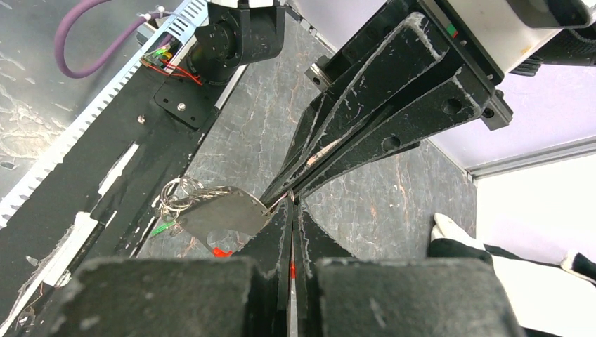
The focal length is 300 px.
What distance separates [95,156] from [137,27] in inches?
7.27

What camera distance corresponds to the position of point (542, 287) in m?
0.489

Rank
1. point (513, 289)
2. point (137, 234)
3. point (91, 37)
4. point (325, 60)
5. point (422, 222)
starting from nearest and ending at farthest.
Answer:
point (325, 60) → point (137, 234) → point (91, 37) → point (513, 289) → point (422, 222)

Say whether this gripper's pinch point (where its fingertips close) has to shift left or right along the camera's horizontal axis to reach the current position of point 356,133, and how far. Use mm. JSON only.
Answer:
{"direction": "right", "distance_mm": 32}

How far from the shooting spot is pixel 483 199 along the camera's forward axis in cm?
85.3

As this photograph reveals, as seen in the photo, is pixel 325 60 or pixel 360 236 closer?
pixel 325 60

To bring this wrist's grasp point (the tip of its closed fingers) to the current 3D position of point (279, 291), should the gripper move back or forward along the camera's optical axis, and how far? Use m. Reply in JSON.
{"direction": "back", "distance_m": 0.099}

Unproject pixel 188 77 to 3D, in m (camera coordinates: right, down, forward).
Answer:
(-0.148, -0.127, 0.417)

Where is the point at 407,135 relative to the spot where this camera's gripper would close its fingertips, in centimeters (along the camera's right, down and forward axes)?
(5.4, -3.3, -0.5)

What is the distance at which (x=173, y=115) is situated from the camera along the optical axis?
0.396 metres

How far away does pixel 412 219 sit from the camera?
0.642 metres

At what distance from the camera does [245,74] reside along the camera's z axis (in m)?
0.489

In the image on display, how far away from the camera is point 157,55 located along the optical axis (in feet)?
1.325

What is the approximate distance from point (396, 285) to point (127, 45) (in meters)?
0.458

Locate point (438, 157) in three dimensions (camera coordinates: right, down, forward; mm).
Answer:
(359, -30, 767)

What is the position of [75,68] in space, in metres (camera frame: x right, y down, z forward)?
(-0.255, -0.117, 0.348)

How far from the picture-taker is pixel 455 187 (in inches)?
30.64

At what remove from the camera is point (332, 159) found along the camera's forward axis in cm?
15.9

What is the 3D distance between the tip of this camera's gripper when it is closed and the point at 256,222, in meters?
0.046

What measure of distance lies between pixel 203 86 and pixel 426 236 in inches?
21.18

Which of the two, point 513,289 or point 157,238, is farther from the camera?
point 513,289

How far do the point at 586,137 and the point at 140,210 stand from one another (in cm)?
92.1

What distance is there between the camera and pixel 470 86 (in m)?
0.123

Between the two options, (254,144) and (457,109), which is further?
(254,144)

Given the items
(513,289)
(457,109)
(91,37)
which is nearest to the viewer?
(457,109)

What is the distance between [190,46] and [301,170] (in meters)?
0.346

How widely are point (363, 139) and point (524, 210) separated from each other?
810mm
